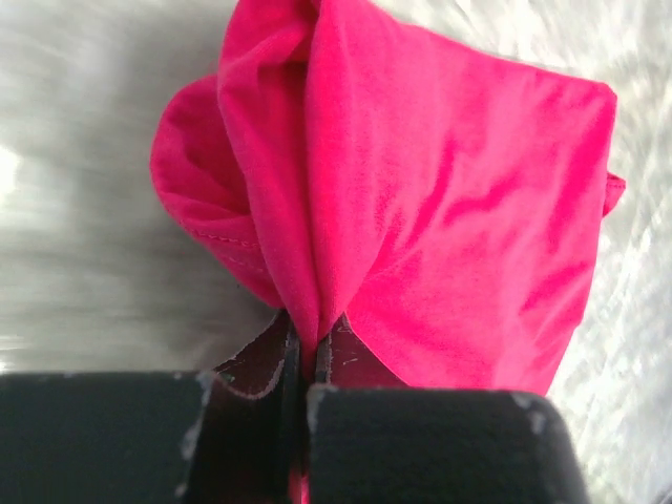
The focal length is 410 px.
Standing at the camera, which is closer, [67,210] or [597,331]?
[67,210]

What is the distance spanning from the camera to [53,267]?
126mm

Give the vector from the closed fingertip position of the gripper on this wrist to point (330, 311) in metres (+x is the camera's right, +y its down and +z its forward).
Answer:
(0.005, -0.001, -0.031)

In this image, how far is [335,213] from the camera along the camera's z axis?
130 millimetres

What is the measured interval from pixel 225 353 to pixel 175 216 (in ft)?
0.20

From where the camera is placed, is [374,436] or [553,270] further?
[553,270]

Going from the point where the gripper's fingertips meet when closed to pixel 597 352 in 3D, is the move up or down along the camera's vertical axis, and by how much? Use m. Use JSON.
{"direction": "down", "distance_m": 0.067}

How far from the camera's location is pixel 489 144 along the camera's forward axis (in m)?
0.20

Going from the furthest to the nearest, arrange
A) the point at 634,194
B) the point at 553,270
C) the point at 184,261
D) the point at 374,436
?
the point at 634,194 → the point at 553,270 → the point at 184,261 → the point at 374,436

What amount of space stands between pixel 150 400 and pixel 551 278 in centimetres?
26.0

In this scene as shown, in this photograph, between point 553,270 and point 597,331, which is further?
point 597,331

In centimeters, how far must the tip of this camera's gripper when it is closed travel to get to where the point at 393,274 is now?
4.6

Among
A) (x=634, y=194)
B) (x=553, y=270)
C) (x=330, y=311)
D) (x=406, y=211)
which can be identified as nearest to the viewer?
(x=330, y=311)

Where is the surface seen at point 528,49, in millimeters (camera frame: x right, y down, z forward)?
(105, -111, 220)

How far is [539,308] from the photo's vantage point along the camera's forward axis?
245 millimetres

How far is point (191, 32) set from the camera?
13.2 centimetres

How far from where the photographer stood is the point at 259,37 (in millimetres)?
129

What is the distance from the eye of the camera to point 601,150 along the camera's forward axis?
24.8 centimetres

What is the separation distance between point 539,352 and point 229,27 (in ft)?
0.80

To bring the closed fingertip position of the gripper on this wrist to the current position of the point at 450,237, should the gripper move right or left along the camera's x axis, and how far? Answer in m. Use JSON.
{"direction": "right", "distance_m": 0.062}

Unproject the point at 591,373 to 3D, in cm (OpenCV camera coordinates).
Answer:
(22.5, 10.4, 35.6)

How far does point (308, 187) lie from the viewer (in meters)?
0.13

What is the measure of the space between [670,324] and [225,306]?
493 millimetres

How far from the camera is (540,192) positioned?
0.759 ft

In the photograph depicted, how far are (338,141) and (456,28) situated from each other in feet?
0.34

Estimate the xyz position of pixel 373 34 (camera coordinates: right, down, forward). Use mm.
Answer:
(14, -82, 151)
